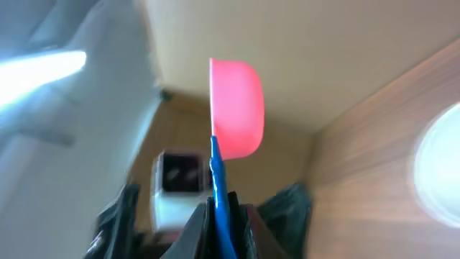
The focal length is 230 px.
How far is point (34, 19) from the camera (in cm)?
195.7
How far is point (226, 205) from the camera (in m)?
0.09
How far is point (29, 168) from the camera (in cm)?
229.1
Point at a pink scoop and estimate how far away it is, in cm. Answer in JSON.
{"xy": [237, 94], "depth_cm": 13.8}
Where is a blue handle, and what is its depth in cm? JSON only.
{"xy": [221, 229], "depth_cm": 8.2}
